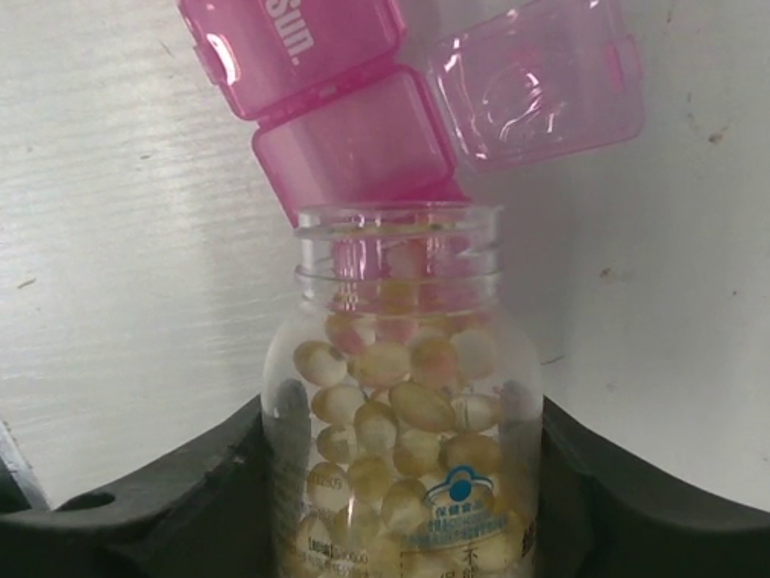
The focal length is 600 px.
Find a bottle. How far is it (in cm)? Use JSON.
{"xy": [403, 398], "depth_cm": 8.9}
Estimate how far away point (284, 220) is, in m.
0.154
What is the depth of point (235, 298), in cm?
16.3
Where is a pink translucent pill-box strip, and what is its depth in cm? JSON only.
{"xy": [298, 28], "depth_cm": 11.4}
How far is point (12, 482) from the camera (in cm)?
18.9
